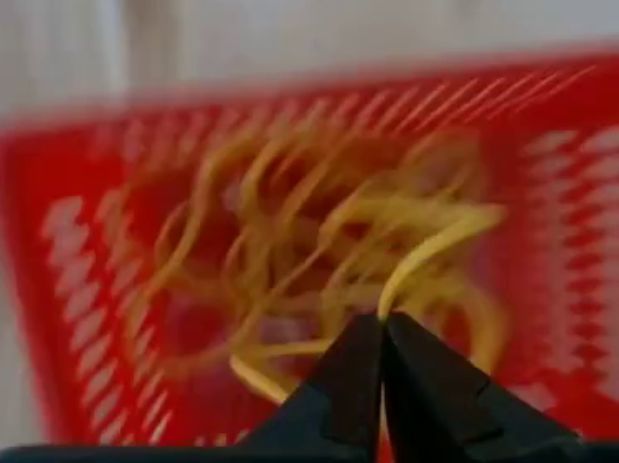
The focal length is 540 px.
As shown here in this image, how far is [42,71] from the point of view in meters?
0.163

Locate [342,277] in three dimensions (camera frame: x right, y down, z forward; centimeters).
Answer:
(1.1, 1.5, 16.8)

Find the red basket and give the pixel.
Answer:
[595,228]

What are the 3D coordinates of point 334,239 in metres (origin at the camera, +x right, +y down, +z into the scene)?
(0.008, 0.003, 0.167)

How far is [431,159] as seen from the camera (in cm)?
16.8

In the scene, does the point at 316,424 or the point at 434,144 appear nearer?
the point at 316,424

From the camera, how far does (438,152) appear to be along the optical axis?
168 mm

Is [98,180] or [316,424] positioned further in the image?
[98,180]

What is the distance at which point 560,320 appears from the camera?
0.182 metres

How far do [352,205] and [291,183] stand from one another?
0.020 meters

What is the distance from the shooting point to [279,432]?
60 mm

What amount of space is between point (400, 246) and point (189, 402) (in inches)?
3.38

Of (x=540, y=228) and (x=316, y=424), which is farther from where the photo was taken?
(x=540, y=228)

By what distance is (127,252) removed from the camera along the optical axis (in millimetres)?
167

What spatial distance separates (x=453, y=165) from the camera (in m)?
0.169

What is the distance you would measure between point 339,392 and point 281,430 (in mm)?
11

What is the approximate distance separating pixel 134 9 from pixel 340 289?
10.4 cm

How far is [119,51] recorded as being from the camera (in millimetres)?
163

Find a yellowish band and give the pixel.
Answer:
(423, 259)
